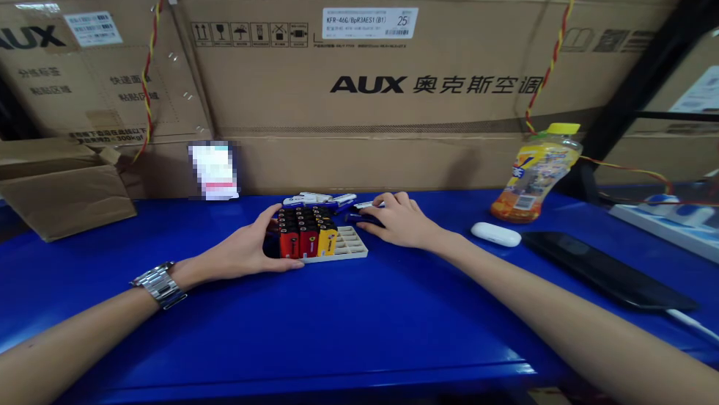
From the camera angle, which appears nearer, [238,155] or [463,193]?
[238,155]

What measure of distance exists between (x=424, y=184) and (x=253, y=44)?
0.50m

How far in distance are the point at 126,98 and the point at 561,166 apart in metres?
0.72

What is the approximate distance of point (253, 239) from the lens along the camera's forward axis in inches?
10.64

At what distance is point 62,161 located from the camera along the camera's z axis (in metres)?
0.28

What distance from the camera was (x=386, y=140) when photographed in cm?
47.8

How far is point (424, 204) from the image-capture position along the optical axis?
1.730 feet

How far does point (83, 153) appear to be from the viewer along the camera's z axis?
0.30 m

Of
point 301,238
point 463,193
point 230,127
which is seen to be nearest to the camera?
point 301,238

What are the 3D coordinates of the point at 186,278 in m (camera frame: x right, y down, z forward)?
(-0.180, 0.106, 0.215)

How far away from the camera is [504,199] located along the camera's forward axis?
48.2cm

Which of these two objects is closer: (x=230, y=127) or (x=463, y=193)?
(x=230, y=127)

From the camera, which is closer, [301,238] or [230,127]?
[301,238]

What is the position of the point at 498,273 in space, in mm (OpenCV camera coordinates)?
(143, 99, 298)

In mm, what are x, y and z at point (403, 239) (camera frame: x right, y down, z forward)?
(57, 66, 346)

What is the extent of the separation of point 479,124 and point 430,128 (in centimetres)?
9.6

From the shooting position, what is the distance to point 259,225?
0.29m

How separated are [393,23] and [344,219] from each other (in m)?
0.42

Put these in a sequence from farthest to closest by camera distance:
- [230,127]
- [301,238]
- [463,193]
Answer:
[463,193], [230,127], [301,238]

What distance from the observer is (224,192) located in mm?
435

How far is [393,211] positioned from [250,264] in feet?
0.72

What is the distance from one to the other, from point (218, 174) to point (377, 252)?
36.6 centimetres

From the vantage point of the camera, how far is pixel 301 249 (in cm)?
29.7
